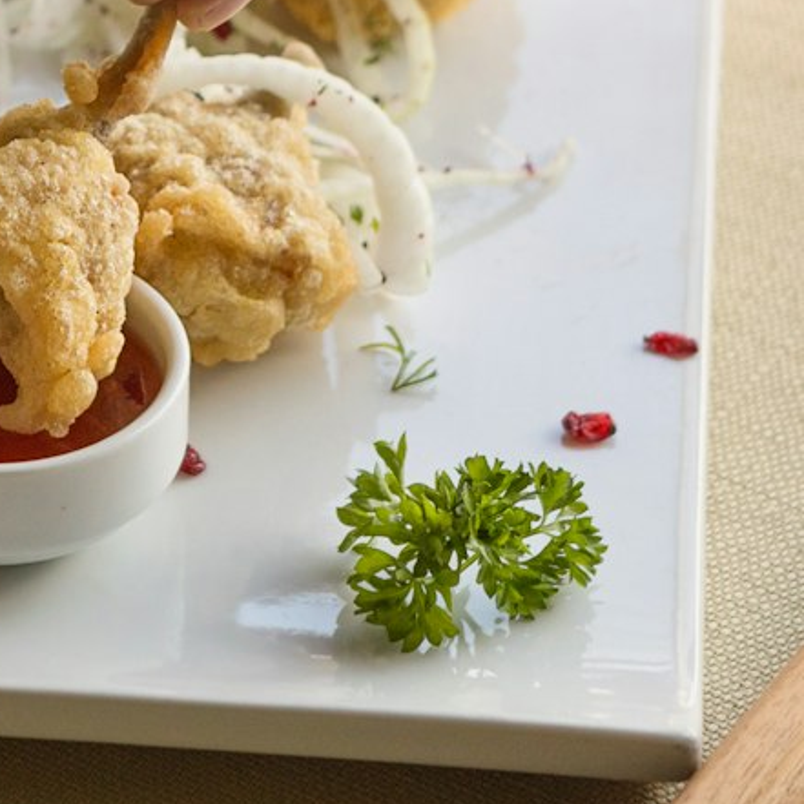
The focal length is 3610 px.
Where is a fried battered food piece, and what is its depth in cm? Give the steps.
Pixel: (41, 257)
Edge pixels: (33, 104), (55, 432)
Apparent span = sqrt((55 - 33)**2 + (432 - 104)**2) = 329 px
Real span ~ 5.0 cm
Distance = focal length * real span / apparent span = 3610 * 5.0 / 329 = 54.9 cm
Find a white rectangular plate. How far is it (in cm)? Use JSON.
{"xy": [321, 403], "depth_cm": 57.2}
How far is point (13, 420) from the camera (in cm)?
53.4
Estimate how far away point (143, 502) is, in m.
0.534
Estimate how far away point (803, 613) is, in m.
0.544
